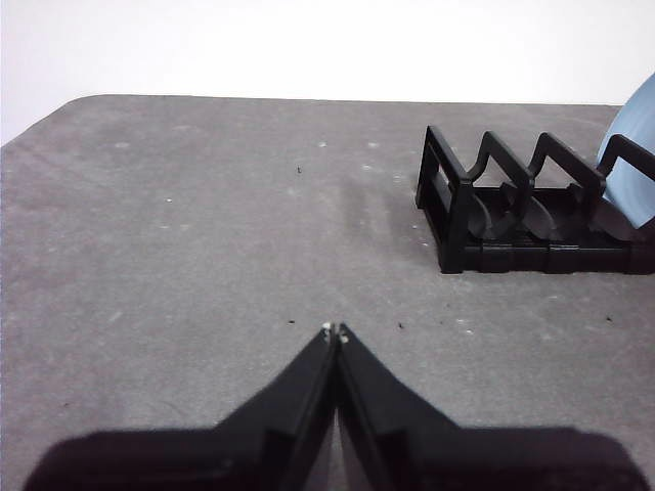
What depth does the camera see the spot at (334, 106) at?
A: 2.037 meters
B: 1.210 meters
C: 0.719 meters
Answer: C
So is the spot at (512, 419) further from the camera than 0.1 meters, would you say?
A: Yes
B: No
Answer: A
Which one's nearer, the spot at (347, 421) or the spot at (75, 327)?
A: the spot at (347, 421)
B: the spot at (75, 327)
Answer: A
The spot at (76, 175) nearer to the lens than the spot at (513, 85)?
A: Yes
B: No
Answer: A
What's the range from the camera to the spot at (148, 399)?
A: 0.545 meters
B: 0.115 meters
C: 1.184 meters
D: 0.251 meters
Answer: D
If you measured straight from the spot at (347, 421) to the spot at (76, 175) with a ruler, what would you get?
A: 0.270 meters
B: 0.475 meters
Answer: B
